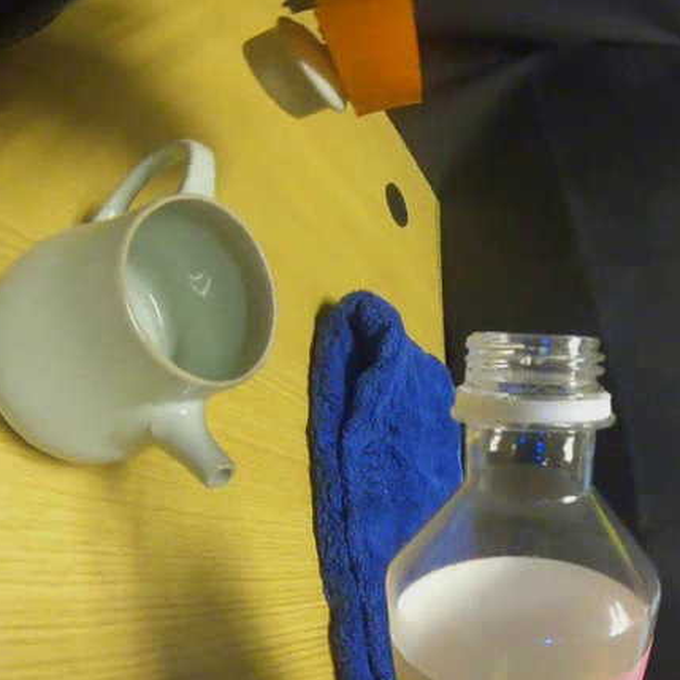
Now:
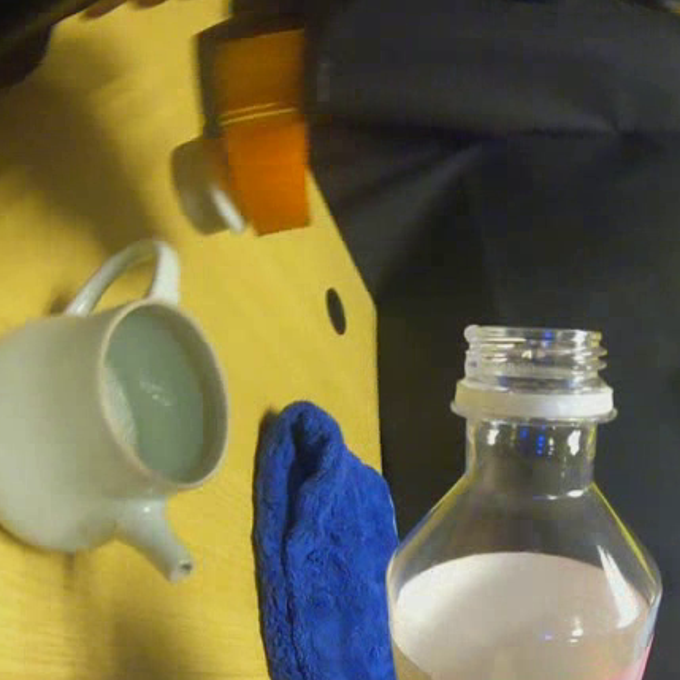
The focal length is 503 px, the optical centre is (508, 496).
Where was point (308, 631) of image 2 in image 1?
[362, 529]
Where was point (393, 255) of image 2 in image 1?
[457, 154]
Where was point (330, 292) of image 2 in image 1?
[390, 187]
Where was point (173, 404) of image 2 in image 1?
[215, 299]
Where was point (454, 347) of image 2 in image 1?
[522, 240]
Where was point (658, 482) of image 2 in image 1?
out of view
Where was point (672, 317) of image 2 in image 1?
out of view
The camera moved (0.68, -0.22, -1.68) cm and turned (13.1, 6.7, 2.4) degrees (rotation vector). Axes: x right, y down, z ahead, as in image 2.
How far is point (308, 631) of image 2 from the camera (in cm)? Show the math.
Same point in image 1: (362, 529)
Lens distortion: too large to triangulate
Depth by eye ≈ 24.4 cm
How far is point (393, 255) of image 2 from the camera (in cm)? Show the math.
Same point in image 1: (457, 154)
Lens distortion: too large to triangulate
Depth by eye ≈ 68.1 cm
